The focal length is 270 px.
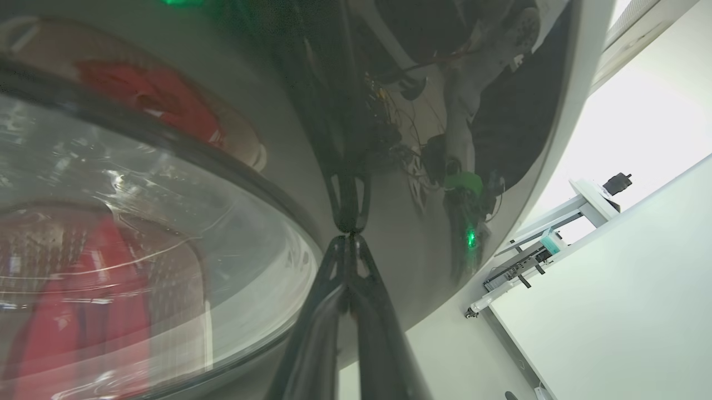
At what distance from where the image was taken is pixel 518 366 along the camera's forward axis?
4.125 ft

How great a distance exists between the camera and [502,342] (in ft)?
4.30

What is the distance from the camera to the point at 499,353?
1264 mm

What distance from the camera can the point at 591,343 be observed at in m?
1.06

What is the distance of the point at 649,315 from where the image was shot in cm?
96.7

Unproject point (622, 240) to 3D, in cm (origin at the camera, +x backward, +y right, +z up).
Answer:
(-105.4, 109.0, -18.7)

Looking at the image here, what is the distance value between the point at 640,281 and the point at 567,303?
0.28 meters

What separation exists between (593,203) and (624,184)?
13.58 inches

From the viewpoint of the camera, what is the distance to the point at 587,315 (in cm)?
108.9

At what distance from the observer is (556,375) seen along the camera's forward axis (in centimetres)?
112.1

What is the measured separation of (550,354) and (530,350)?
3.19 inches

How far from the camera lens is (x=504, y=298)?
1.31 meters

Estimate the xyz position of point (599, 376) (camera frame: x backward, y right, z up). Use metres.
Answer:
(-1.029, 0.992, -0.738)

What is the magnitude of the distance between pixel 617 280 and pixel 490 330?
1.924 ft

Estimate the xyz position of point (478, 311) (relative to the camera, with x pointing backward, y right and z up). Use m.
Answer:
(-1.324, 0.612, -0.581)

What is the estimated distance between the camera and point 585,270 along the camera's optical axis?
1119 mm
